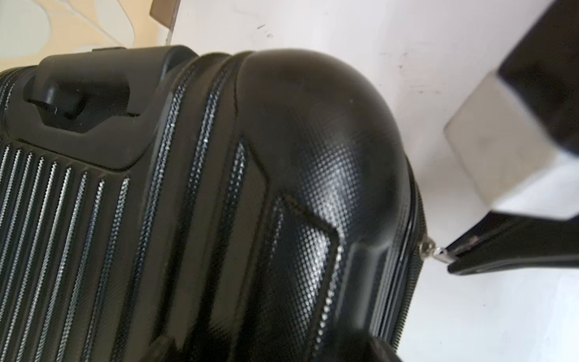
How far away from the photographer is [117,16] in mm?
421

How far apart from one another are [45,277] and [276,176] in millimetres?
153

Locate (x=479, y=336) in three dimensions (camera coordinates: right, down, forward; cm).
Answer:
(15.6, 12.1, 22.2)

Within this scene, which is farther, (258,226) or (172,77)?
(172,77)

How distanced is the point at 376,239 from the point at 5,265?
0.224m

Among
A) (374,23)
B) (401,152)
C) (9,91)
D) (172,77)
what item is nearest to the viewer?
(401,152)

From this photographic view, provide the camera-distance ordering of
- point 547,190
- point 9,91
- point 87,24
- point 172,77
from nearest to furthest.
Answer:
point 547,190, point 172,77, point 9,91, point 87,24

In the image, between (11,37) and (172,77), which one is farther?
(11,37)

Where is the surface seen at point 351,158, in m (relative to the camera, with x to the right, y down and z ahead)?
(0.018, -0.006, 0.078)

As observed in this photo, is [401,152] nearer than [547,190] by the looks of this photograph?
No

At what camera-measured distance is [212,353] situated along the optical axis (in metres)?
0.077

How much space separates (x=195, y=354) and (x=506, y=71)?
112mm

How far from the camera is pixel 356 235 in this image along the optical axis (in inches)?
3.00

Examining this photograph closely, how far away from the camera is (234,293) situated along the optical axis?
78mm

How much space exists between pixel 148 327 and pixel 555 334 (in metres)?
0.280

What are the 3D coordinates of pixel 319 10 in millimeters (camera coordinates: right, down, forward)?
(35, -196, 345)

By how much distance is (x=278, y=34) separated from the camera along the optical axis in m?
0.366

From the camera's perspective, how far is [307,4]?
0.354m

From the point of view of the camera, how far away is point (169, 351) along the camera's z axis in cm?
7.2

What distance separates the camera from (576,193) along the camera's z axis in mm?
65

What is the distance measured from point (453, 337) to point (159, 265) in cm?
25.0

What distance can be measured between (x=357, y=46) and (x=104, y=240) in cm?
30.5

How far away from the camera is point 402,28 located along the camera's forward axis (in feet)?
0.971
